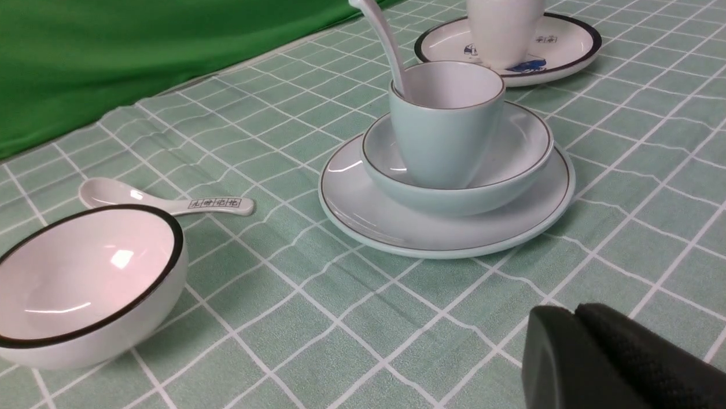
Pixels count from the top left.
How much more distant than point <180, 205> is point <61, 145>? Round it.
5 inches
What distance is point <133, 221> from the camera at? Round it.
13 inches
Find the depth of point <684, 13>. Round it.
25 inches
